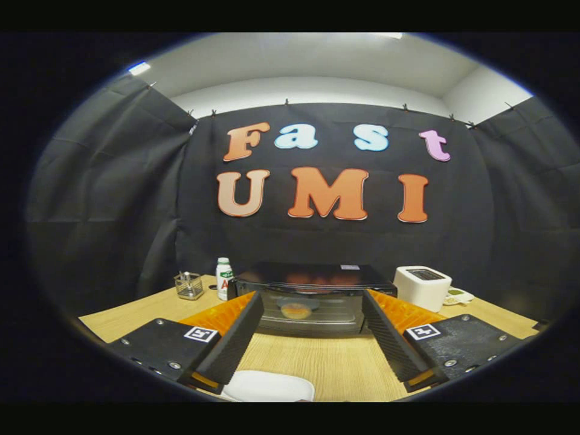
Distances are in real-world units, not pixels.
[request] What's the straight distance from the spot at (x=432, y=339) over to the spot at (x=385, y=153)? Round it.
[reply] ~96 cm
[request] i need the depth for the spot at (x=264, y=90)
Round it.
[reply] ~137 cm
[request] How far does the spot at (x=323, y=236) lie from the point of view of this shot? Round it.
[reply] ~87 cm
[request] How far is the spot at (x=165, y=226) located from the spot at (x=391, y=249)? Round it.
[reply] ~124 cm
[request] So how far away from us is the spot at (x=168, y=197) in this picture? Round it.
[reply] ~104 cm
[request] At what distance from the camera does the spot at (x=165, y=226) appear? Round it.
[reply] ~103 cm
[request] depth from camera for the spot at (x=432, y=339)
Round it.
[reply] ~5 cm
[request] What depth would a depth sensor at the camera report for the spot at (x=391, y=249)? Round it.
[reply] ~80 cm
